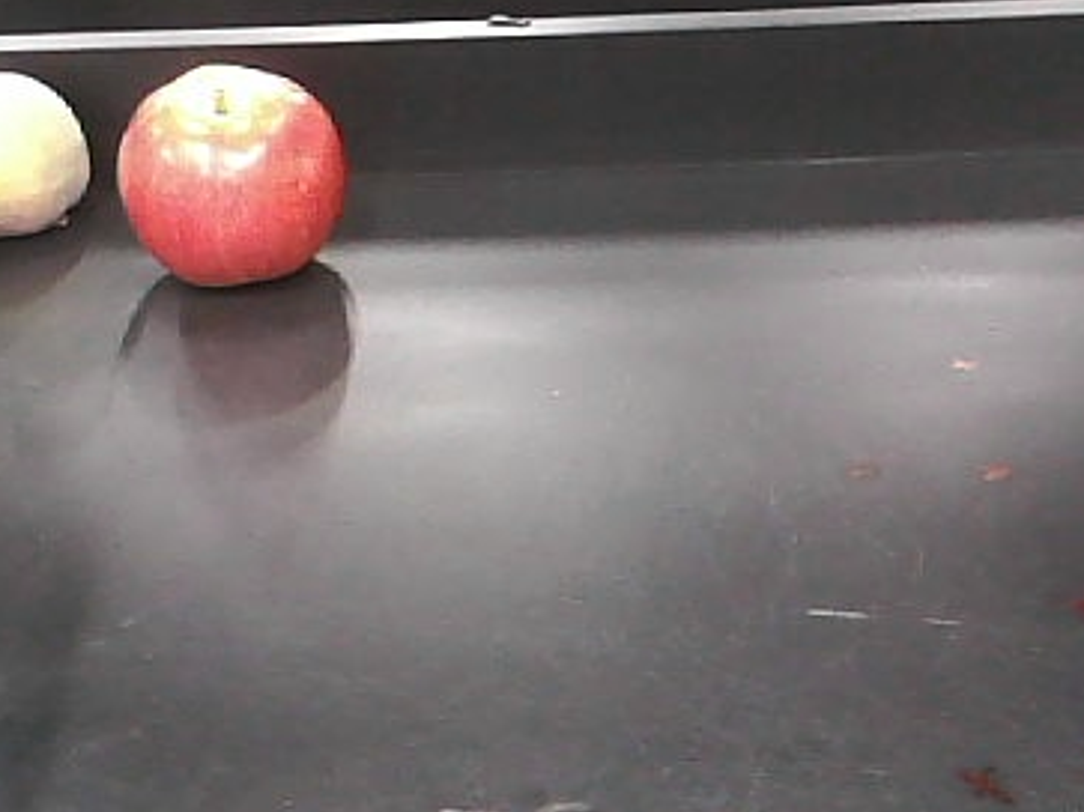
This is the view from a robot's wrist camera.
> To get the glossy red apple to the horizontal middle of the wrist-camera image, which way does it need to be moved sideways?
Right
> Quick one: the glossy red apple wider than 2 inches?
Yes
